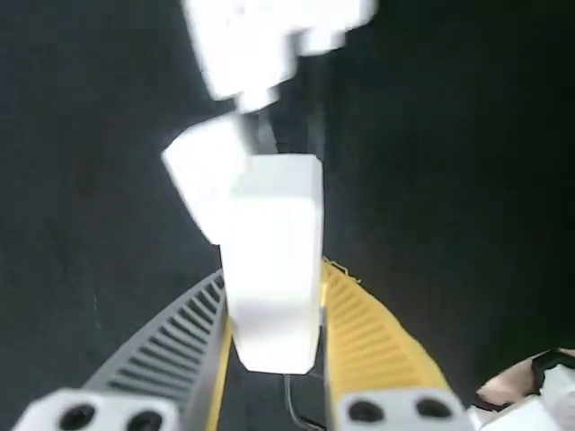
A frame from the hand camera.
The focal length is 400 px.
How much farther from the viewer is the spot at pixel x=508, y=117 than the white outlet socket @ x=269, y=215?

Approximately 87 mm.

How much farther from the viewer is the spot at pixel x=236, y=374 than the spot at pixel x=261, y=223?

Approximately 157 mm.

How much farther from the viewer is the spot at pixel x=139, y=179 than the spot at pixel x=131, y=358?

Approximately 113 mm.

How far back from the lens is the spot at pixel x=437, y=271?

Approximately 218 mm.

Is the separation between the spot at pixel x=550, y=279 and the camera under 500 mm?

Yes.

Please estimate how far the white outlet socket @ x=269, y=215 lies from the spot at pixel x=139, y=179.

Approximately 128 mm.

